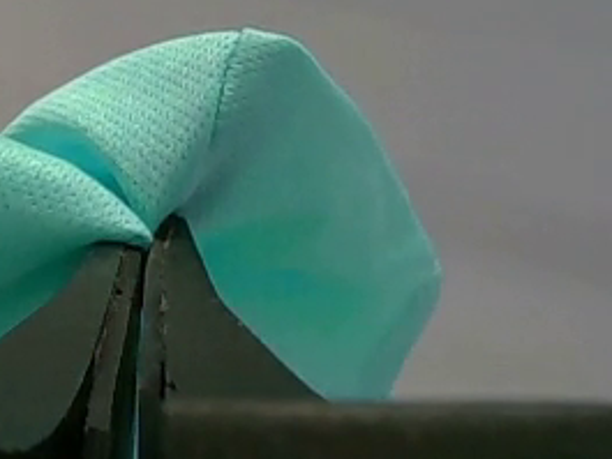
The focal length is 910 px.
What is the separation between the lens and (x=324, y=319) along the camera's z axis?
0.610 feet

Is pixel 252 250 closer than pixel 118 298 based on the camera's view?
No

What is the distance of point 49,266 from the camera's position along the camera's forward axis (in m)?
0.131

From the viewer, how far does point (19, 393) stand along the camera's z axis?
0.249 ft

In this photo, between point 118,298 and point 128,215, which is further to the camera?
point 128,215

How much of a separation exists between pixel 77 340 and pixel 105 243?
3.7 centimetres

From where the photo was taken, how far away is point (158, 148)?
0.137 m

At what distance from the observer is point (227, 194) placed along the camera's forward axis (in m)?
0.155

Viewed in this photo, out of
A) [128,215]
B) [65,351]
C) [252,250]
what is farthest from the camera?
[252,250]

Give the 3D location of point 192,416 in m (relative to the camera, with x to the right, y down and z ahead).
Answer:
(-0.004, 0.007, 0.036)

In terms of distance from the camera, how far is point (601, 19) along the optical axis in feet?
1.961

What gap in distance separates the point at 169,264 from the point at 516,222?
1.886 feet

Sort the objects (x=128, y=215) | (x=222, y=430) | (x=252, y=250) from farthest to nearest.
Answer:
(x=252, y=250)
(x=128, y=215)
(x=222, y=430)

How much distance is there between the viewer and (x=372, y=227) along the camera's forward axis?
190 millimetres

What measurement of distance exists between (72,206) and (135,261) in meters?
0.016

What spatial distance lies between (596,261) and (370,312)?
1.636ft

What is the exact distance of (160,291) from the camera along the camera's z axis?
4.19 inches

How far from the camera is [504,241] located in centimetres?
67.7

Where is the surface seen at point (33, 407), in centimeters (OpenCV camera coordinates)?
(-2.2, 1.4, 7.2)

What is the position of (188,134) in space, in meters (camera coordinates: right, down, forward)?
(-0.018, -0.015, 0.140)
